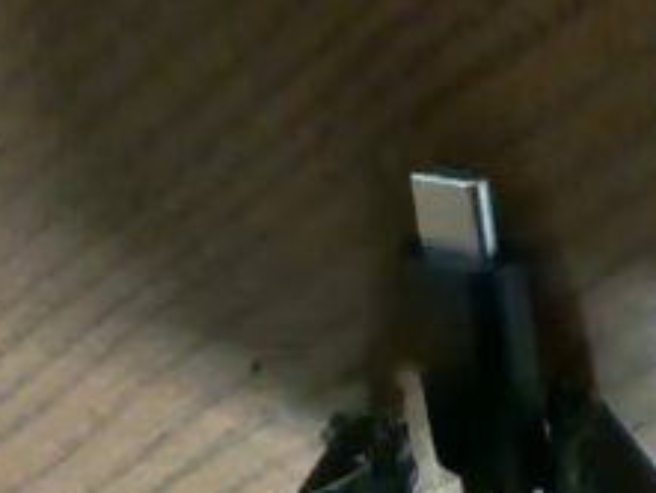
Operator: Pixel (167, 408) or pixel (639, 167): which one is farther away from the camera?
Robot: pixel (167, 408)
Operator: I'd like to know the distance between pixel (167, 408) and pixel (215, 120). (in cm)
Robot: roughly 3.6 cm
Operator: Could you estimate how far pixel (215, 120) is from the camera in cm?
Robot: roughly 8.8 cm
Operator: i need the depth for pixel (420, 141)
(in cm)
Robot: roughly 8.4 cm
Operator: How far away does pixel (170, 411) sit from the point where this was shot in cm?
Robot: roughly 10.9 cm
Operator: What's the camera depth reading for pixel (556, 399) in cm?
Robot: roughly 9.2 cm
